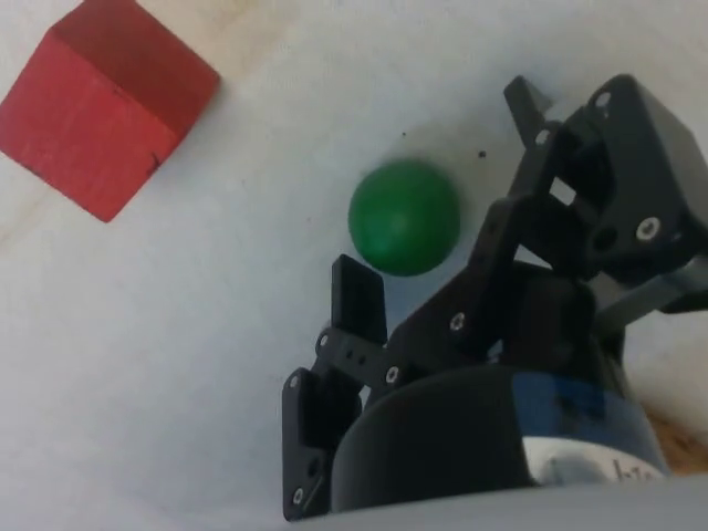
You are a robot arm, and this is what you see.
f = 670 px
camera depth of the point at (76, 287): 12.9 in
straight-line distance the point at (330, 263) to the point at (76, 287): 5.0 in
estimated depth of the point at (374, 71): 9.6 in
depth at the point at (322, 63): 9.6 in
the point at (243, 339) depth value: 13.4 in
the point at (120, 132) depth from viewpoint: 8.4 in
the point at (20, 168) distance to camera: 11.3 in
